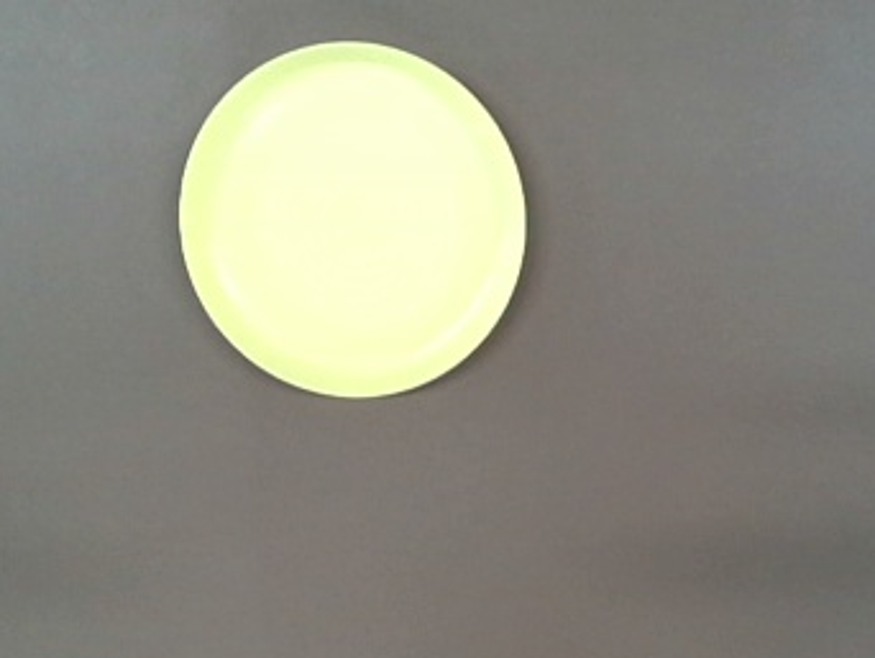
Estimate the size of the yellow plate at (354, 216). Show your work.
True span: about 18.6 cm
Edge pixels: (351, 42), (351, 395)
Span in the image = 395 - 42 = 353 px
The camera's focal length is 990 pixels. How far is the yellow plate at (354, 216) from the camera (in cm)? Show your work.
Depth = focal length * true span / span in the image = 990 * 18.6 / 353 = 52.2 cm
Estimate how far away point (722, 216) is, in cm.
54.1
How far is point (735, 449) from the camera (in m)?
0.578
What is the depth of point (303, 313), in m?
0.555
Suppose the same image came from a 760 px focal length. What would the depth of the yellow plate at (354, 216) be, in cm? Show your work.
Depth = focal length * true span / span in the image = 760 * 18.6 / 353 = 40.0 cm
